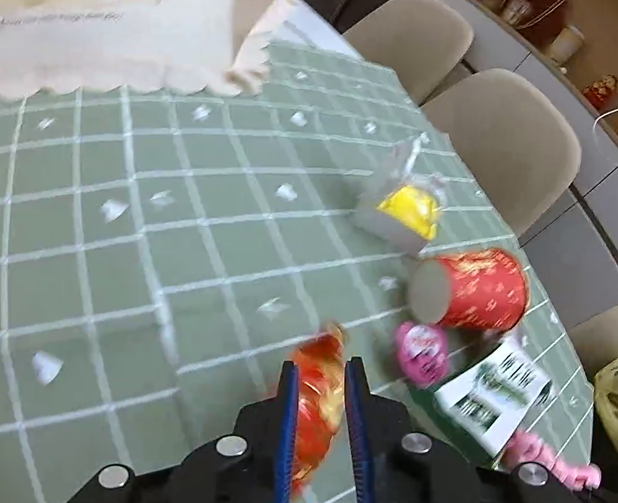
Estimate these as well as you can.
As for the small pink lid @ (422, 351) and the green tablecloth @ (73, 270), the farther away is the small pink lid.
As for pixel (604, 224) and the red cup @ (478, 291), the farther away is pixel (604, 224).
As for the yellow packet @ (405, 207) and the green-and-white carton @ (494, 400), the farther away is the yellow packet.
As for pixel (406, 117) and pixel (449, 339), the farther away is pixel (406, 117).
